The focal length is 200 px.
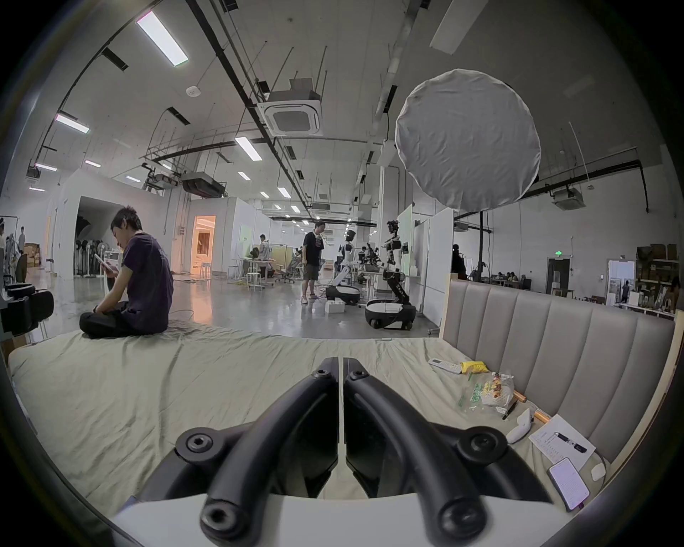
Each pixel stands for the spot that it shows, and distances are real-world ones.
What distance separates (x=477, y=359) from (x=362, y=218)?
6.939 m

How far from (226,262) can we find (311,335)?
5.614 metres

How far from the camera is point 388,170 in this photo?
231.65 inches

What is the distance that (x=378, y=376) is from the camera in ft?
2.198

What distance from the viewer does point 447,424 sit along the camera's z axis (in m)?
0.391

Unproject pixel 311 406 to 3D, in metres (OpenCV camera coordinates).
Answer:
(-0.012, 0.051, 0.067)

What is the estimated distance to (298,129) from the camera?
3024 millimetres

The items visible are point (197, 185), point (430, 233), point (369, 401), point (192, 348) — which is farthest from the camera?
point (197, 185)

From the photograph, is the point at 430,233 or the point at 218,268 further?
the point at 218,268

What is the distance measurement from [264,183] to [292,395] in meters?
8.453

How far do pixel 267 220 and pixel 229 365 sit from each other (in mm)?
7461

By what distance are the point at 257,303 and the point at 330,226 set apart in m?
4.316

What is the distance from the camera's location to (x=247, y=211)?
687.3 centimetres

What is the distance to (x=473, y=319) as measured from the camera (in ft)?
2.579

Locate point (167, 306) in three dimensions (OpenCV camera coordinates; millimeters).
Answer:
(-931, 175, 802)

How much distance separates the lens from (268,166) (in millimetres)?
6336

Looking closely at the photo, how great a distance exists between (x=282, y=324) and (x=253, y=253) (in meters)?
3.829

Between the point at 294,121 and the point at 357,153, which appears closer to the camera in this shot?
the point at 294,121

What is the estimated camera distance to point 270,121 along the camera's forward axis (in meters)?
2.749

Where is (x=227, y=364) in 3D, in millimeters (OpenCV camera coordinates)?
(-428, 336, 626)

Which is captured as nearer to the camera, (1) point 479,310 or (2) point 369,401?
(2) point 369,401

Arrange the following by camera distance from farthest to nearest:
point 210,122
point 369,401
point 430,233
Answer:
point 210,122
point 430,233
point 369,401

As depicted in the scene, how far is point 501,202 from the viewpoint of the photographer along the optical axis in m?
0.868
